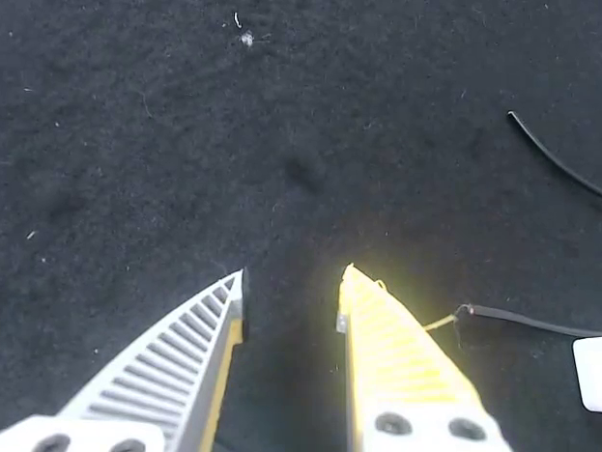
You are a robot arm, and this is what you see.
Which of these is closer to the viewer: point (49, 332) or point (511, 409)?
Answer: point (49, 332)
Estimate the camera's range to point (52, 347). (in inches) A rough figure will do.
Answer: 6 inches
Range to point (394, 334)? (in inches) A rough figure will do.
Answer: 4 inches
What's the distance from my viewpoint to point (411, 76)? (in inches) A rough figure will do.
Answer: 9 inches
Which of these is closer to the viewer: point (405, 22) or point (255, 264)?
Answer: point (255, 264)
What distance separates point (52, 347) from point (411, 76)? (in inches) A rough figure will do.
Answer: 8 inches
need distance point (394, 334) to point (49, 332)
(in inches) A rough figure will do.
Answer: 5 inches
